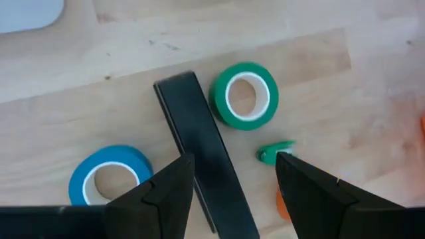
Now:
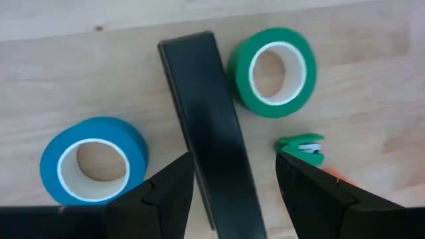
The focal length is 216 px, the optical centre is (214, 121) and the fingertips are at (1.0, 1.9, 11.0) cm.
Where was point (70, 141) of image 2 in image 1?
[91, 166]
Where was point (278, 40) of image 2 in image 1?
[244, 71]
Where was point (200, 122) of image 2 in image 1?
[192, 142]
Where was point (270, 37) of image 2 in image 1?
[238, 69]
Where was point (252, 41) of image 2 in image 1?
[224, 74]
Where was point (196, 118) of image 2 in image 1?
[189, 139]
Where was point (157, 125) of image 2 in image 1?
[158, 147]
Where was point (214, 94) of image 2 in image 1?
[200, 117]
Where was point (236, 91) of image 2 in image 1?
[217, 113]
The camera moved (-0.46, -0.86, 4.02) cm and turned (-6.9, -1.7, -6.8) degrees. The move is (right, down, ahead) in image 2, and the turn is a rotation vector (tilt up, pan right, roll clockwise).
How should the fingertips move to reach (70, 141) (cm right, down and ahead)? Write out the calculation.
In image 1: (91, 166)
Lens distortion: small
Corrected for the turn = (91, 166) rotated by (6.9, 1.7, 6.8) degrees = (98, 125)
Disparity in x = 98 - 70 = 28 px
Pixels from centre = 98 - 214 = -116 px
Depth = (focal length * move right - pixels from centre * move ahead) / disparity = (216 * (-0.46) - (-116) * 4.02) / 28 = (-99.36 - (-466.32)) / 28 = 366.96 / 28 = 13.1 cm
Right of the camera: about -8.9 cm
Down from the camera: about 1.2 cm
From the fingertips = (right, down, depth) - fingertips = (-8.9, 1.2, 13.1) - (1.0, 1.9, 11.0) = (-9.9, -0.7, 2.1) cm
Between the fingers? no
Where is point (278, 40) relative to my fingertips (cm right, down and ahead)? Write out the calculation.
In image 1: (244, 71)
Lens distortion: small
Corrected for the turn = (244, 71) rotated by (6.9, 1.7, 6.8) degrees = (259, 47)
Disparity in x = 259 - 278 = -19 px
Pixels from centre = 259 - 214 = 45 px
Depth = (focal length * move right - pixels from centre * move ahead) / disparity = (216 * (-0.46) - 45 * 4.02) / (-19) = (-99.36 - 180.9) / (-19) = -280.26 / (-19) = 14.8 cm
Right of the camera = (x - centre x) * depth / focal length = (278 - 214) * 14.8 / 216 = 4.4 cm
Down from the camera = (y - centre y) * depth / focal length = (40 - 121) * 14.8 / 216 = -5.5 cm
From the fingertips = (right, down, depth) - fingertips = (4.4, -5.5, 14.8) - (1.0, 1.9, 11.0) = (3.4, -7.4, 3.8) cm
Between the fingers? no
